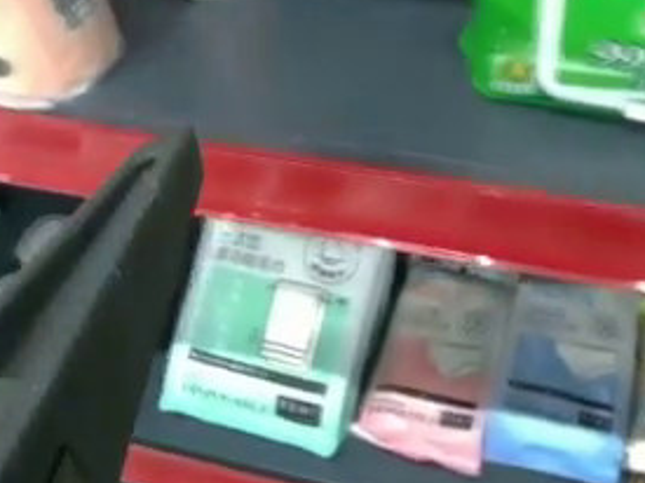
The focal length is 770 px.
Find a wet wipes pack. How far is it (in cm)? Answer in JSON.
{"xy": [561, 399], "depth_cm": 66.0}
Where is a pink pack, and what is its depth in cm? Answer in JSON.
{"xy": [421, 418], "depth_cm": 66.6}
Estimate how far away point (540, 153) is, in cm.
35.7
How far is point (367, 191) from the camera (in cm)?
36.2
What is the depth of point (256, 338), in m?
0.706
